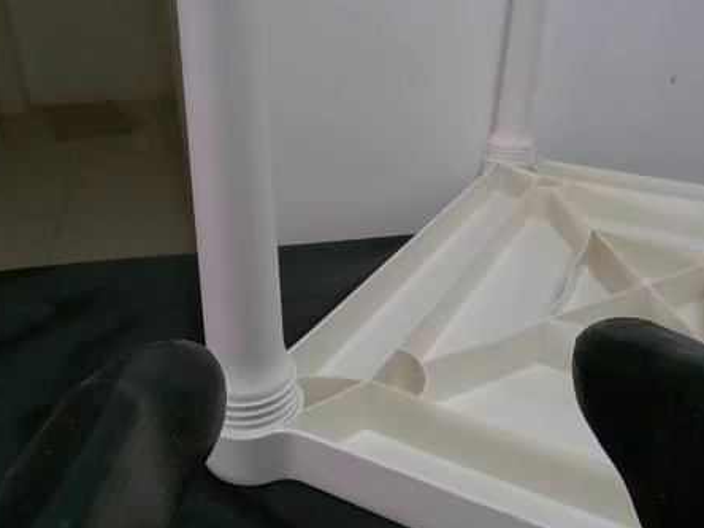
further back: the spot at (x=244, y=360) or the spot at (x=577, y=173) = the spot at (x=577, y=173)
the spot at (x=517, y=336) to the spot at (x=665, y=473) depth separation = 32.0 cm
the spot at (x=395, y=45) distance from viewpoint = 58.6 cm
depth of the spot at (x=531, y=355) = 41.6 cm
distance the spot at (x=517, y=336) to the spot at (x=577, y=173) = 28.8 cm
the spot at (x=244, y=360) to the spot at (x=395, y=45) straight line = 37.9 cm
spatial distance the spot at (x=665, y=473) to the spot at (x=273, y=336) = 24.6 cm
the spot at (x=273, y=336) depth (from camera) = 31.2 cm
